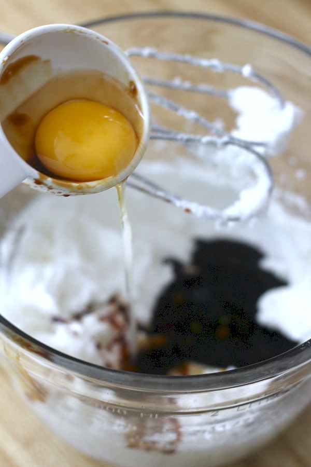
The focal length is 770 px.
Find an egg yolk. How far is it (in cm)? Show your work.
Position in the image: (84, 140)
Opposite edges: (34, 138), (136, 143)
Apparent size = √((136 − 34)² + (143 − 138)²) = 102 px
Physical size ≈ 3.7 cm
Depth = focal length × physical size ÷ apparent size = 770 × 3.7 ÷ 102 = 27.9 cm
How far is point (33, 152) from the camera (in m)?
0.28
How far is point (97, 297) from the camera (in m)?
0.37
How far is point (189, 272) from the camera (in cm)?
38.9
